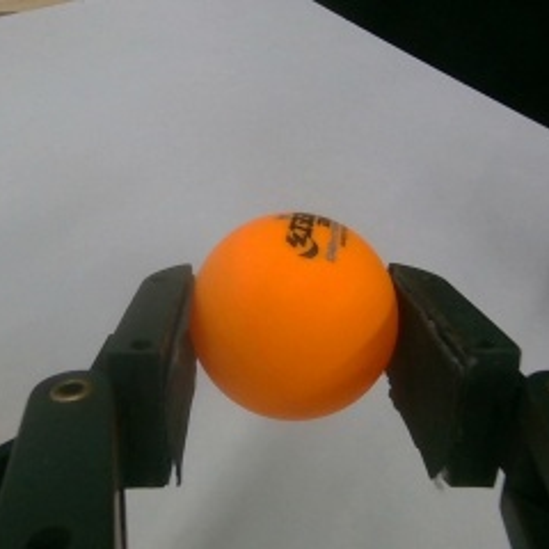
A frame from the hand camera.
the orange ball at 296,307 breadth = 3.2 centimeters
